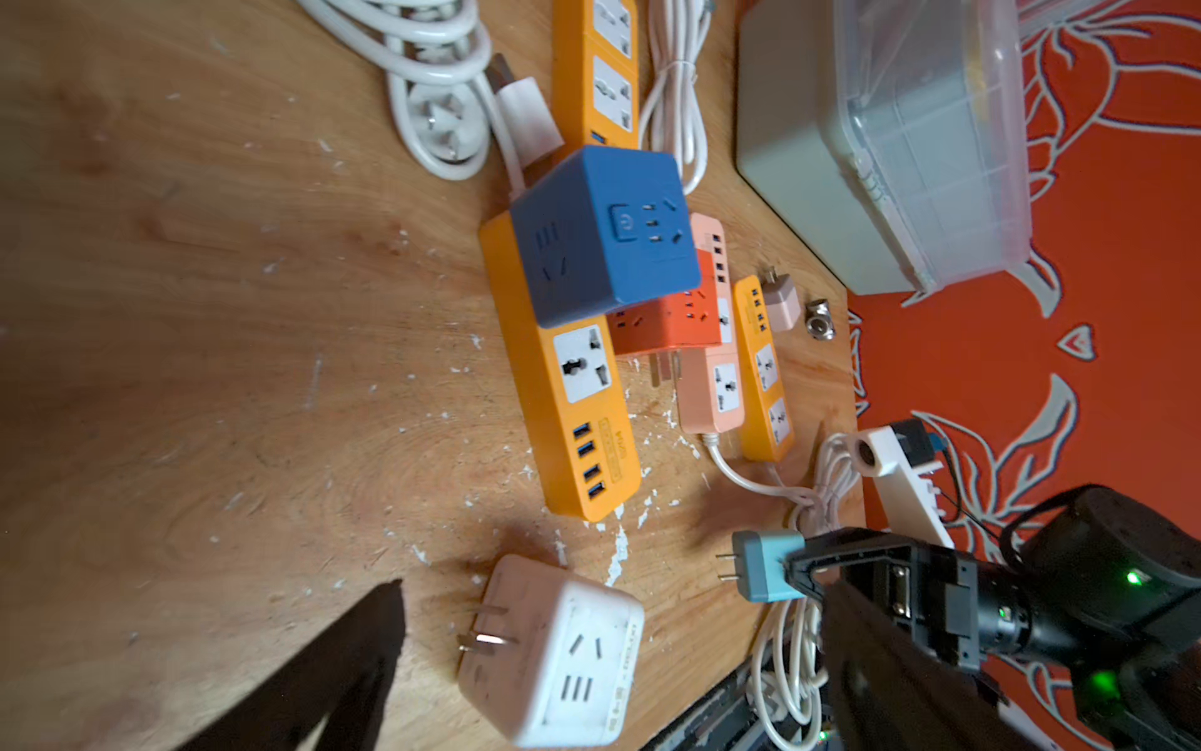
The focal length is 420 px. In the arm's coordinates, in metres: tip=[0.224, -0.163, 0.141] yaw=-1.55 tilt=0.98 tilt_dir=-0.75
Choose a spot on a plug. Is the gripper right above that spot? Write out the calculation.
Plug: at (760, 554)
Where the gripper would land: (397, 524)
Error right in the picture: about 0.233 m
Error up in the picture: about -0.043 m
Picture right, in the arm's axes = (cos(yaw), sin(yaw)) = (cos(-1.55), sin(-1.55)) = (0.021, -1.000)
Picture up, in the arm's axes = (-sin(yaw), cos(yaw)) = (1.000, 0.021)
Move = error right * picture right + error up * picture up = 0.233 * (0.021, -1.000) + (-0.043) * (1.000, 0.021) = (-0.038, -0.234) m
Goal = tip + move = (0.224, -0.163) + (-0.038, -0.234) = (0.186, -0.397) m
Distance to move = sqrt((-0.038)^2 + (-0.234)^2) = 0.237 m
Lined up (within 0.02 m)? 0.237 >= 0.02, so no
